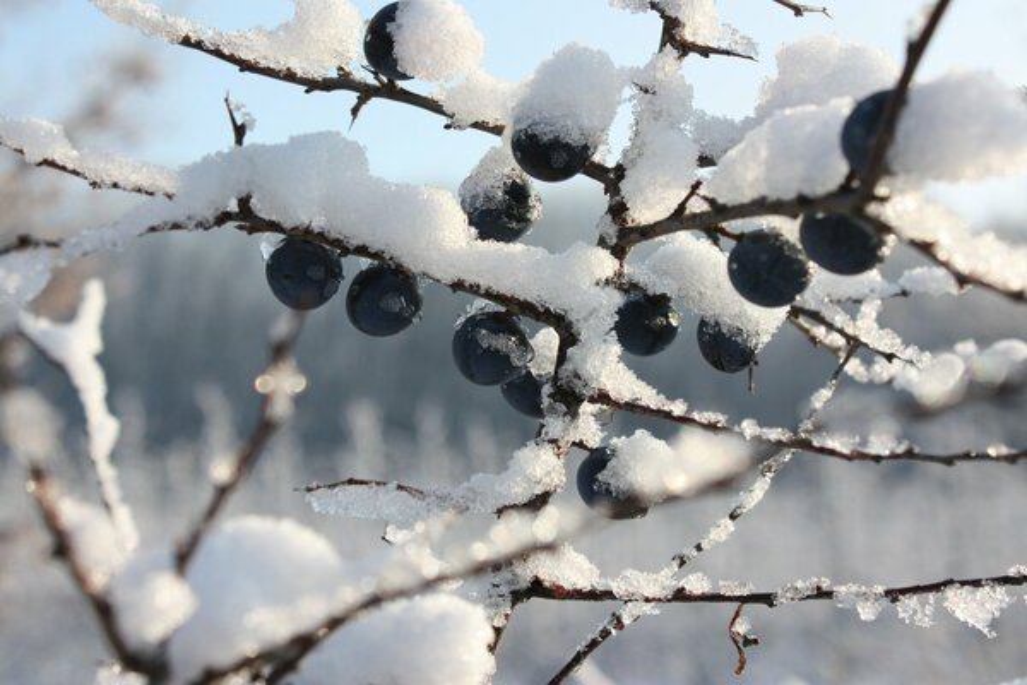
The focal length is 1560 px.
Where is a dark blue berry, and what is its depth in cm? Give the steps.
Position in the image: (841, 244)
Edge pixels: (800, 228), (884, 257)
Span in the image = √((884 - 800)² + (257 - 228)²) = 89 px
Physical span ≈ 1.5 cm
Distance from the camera = focal length · physical span / span in the image = 1560 · 1.5 / 89 = 26.3 cm
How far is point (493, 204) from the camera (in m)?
0.34
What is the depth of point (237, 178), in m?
0.29
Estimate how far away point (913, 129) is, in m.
0.23
